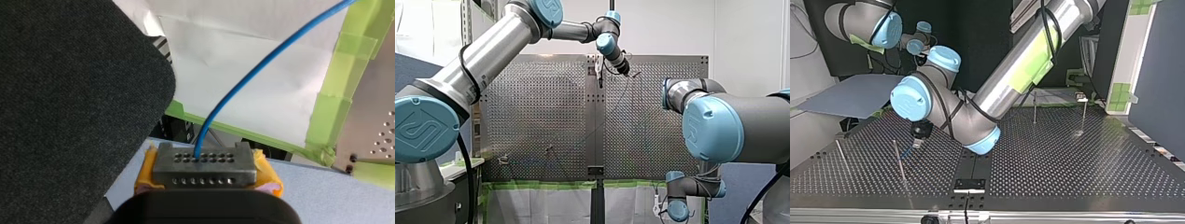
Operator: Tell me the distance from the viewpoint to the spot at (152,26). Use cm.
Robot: 48.0cm.
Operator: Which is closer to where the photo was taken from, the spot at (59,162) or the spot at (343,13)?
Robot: The spot at (343,13).
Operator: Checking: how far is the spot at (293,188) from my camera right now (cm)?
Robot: 52.1cm.
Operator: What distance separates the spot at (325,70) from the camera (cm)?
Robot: 35.6cm.
